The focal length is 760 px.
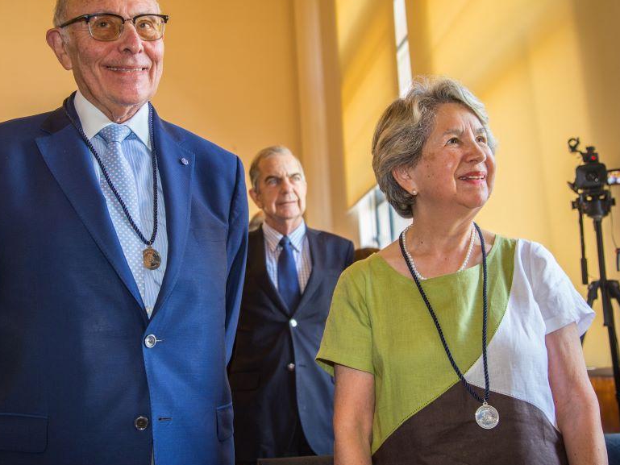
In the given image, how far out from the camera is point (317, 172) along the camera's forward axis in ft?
29.2

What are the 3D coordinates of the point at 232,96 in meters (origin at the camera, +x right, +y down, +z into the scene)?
(-0.96, -1.69, 9.37)

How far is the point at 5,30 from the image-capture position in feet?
29.4

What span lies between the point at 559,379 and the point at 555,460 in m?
0.18

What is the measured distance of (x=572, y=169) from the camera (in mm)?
3806

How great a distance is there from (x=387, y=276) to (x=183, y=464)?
2.27ft

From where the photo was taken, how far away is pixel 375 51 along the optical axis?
7.03 metres

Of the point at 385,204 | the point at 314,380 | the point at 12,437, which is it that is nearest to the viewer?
the point at 12,437

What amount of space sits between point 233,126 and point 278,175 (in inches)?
234

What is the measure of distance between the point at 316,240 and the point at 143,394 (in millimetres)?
1884

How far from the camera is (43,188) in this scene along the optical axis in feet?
5.18

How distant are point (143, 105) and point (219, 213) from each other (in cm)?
31

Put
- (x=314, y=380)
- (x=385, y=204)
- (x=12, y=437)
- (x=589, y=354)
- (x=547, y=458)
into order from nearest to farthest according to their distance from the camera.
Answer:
(x=12, y=437) < (x=547, y=458) < (x=314, y=380) < (x=589, y=354) < (x=385, y=204)

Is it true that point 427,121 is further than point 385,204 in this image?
No

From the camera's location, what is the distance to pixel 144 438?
148 centimetres

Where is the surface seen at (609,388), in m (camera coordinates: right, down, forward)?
(1.37, 0.72, 3.60)

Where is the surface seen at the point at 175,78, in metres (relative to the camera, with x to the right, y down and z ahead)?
(-1.64, -1.88, 9.20)

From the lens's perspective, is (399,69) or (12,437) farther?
(399,69)

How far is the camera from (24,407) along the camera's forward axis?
56.9 inches

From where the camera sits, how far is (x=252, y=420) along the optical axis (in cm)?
298

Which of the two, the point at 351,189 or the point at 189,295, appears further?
the point at 351,189

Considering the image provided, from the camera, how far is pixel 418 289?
186 cm

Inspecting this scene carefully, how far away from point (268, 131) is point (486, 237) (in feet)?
24.7
